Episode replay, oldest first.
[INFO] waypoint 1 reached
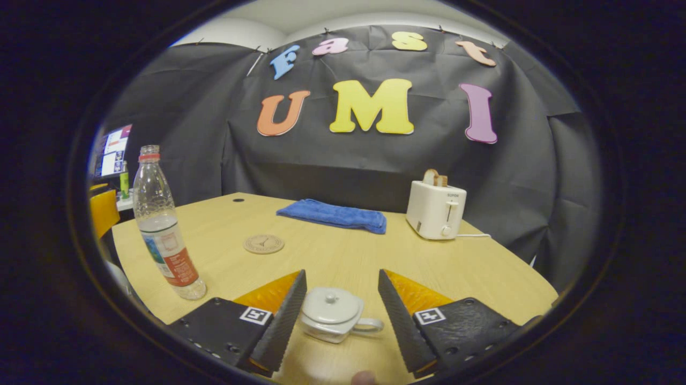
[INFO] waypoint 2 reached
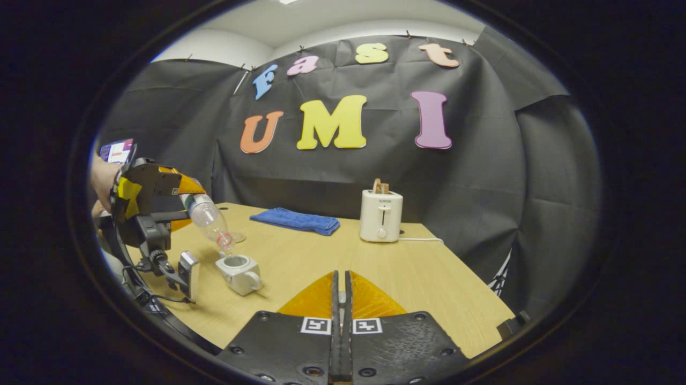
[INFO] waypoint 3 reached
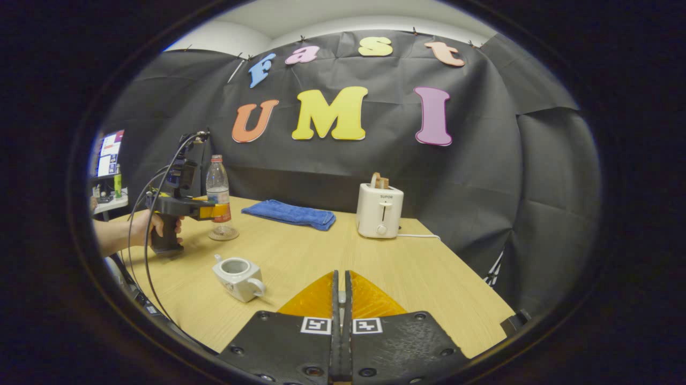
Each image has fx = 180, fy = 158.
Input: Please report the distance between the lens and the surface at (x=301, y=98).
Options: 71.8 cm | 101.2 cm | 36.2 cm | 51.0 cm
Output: 71.8 cm
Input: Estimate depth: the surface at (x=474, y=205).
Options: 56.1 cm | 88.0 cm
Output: 56.1 cm
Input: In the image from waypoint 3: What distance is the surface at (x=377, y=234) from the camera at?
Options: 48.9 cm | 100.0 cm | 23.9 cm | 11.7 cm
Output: 48.9 cm
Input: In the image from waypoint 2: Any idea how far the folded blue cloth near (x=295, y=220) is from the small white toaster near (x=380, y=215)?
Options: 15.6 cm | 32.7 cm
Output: 32.7 cm
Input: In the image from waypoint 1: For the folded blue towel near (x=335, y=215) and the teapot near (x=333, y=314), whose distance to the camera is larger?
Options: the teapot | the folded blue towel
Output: the folded blue towel
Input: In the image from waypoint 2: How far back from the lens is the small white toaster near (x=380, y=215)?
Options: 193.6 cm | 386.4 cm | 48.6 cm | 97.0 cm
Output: 48.6 cm
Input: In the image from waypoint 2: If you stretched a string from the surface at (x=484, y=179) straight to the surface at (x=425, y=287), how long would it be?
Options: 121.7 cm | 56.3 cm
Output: 56.3 cm
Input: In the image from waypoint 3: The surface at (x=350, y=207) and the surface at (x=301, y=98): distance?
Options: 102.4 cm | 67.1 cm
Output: 67.1 cm
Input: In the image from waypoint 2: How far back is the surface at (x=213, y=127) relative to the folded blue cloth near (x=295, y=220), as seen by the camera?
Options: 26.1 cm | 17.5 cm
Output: 26.1 cm
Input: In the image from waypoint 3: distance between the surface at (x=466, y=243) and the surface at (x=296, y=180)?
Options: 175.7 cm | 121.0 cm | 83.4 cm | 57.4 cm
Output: 83.4 cm
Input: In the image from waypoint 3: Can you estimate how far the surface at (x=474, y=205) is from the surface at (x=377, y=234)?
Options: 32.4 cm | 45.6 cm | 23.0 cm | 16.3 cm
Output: 45.6 cm
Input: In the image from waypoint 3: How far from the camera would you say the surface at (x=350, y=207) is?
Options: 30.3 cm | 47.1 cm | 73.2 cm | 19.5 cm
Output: 73.2 cm
